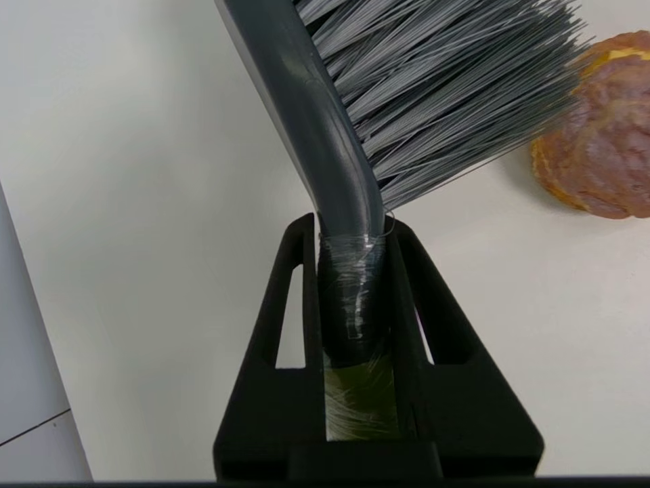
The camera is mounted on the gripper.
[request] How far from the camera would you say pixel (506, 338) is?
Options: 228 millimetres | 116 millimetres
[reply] 228 millimetres
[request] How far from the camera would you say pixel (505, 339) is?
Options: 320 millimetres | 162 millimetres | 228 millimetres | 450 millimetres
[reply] 228 millimetres
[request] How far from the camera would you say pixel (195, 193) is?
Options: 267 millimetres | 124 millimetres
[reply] 267 millimetres
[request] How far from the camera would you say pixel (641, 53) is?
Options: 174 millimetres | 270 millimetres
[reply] 174 millimetres
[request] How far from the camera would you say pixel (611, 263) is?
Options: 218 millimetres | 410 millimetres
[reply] 218 millimetres
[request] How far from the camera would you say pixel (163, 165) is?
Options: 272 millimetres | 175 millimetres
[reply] 272 millimetres
